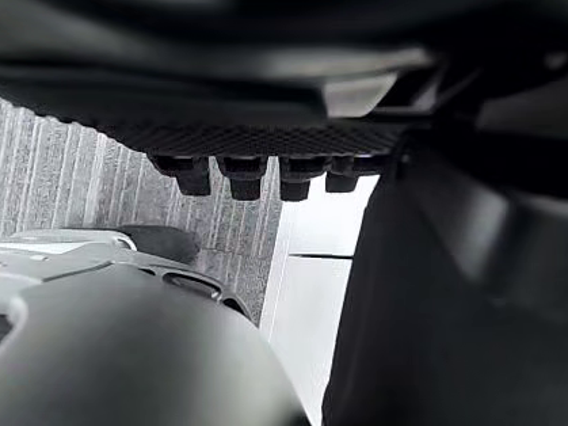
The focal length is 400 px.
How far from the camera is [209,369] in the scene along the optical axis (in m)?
0.080

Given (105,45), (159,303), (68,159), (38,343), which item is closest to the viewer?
(105,45)

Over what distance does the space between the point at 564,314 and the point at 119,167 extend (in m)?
0.622

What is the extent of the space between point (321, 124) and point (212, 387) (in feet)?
0.171

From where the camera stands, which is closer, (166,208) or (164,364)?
(164,364)

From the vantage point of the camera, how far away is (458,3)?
0.047m

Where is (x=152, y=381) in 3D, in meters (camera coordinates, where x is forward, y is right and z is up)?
(0.069, -0.024, -0.030)

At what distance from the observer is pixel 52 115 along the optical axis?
0.067m

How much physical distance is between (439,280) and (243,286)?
1.944ft

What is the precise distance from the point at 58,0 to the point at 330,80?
0.107 ft

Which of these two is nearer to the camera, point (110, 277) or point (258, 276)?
point (110, 277)

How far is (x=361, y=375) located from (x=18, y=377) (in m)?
0.055

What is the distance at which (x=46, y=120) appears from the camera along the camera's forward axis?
1.905 ft

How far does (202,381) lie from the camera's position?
0.075m

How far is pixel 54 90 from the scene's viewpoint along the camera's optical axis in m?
0.056

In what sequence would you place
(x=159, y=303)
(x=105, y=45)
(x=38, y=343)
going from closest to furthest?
(x=105, y=45) < (x=38, y=343) < (x=159, y=303)

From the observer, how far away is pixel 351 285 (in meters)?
0.070

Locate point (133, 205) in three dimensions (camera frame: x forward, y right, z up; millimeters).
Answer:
(602, -226, 11)

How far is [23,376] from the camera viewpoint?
0.061m

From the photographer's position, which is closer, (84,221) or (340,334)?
(340,334)

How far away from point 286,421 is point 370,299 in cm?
3.3

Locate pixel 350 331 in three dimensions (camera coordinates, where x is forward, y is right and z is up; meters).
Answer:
(0.067, 0.011, -0.020)

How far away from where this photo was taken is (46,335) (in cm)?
7.4
